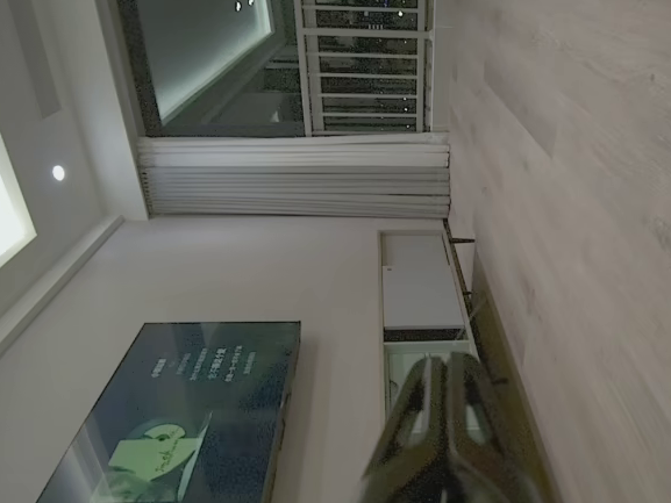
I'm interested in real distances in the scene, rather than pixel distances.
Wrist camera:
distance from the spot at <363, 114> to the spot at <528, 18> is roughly 2.52 metres
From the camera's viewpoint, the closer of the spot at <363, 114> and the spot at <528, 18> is the spot at <528, 18>.
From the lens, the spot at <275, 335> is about 2.68 metres away.
